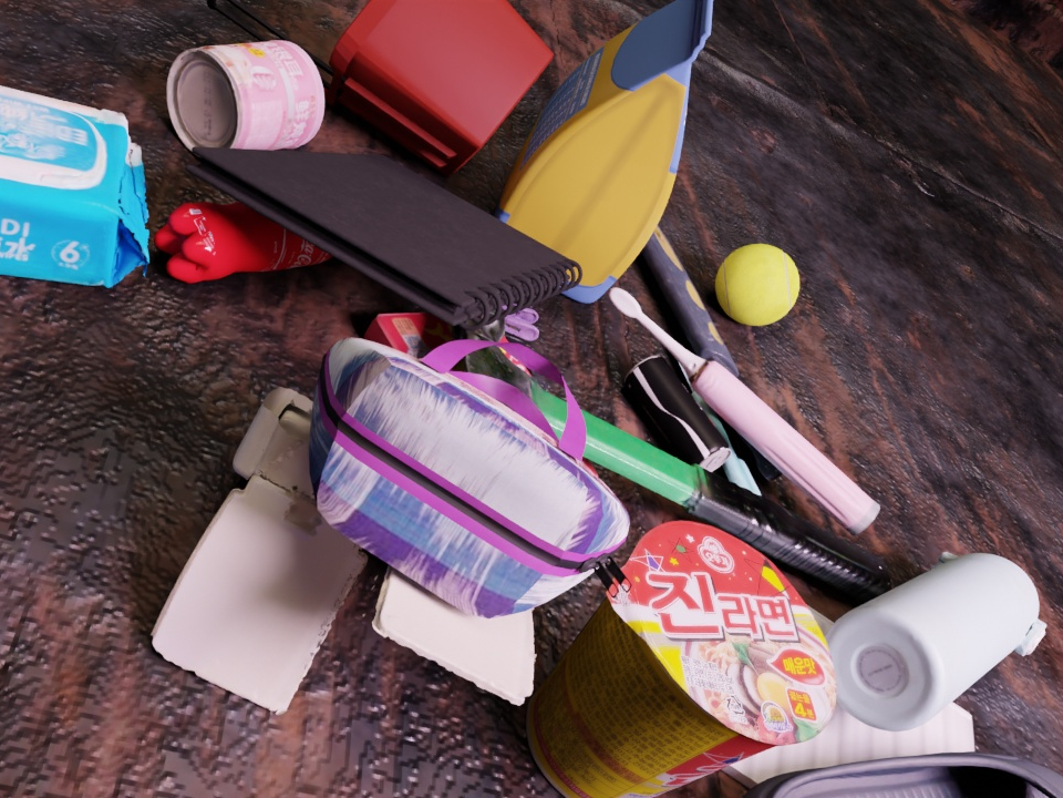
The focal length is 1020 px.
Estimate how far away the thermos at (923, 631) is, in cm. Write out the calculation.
Edges: (837, 694), (1036, 588)
Physical size across the view ≈ 13.3 cm
Size in the image = sqrt((1036 - 837)^2 + (694 - 588)^2) = 225 px
Distance = focal length * physical size / size in the image = 1020 * 13.3 / 225 = 60.3 cm
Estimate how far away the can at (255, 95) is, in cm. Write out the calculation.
Edges: (166, 95), (325, 95)
Physical size across the view ≈ 10.0 cm
Size in the image = 325 - 166 = 159 px
Distance = focal length * physical size / size in the image = 1020 * 10.0 / 159 = 64.2 cm
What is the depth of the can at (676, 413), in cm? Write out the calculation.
Edges: (636, 364), (716, 470)
Physical size across the view ≈ 8.7 cm
Size in the image = sqrt((716 - 636)^2 + (470 - 364)^2) = 133 px
Distance = focal length * physical size / size in the image = 1020 * 8.7 / 133 = 66.7 cm
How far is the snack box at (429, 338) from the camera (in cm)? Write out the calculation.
Edges: (373, 318), (585, 443)
Physical size across the view ≈ 14.1 cm
Size in the image = sqrt((585 - 373)^2 + (443 - 318)^2) = 246 px
Distance = focal length * physical size / size in the image = 1020 * 14.1 / 246 = 58.5 cm
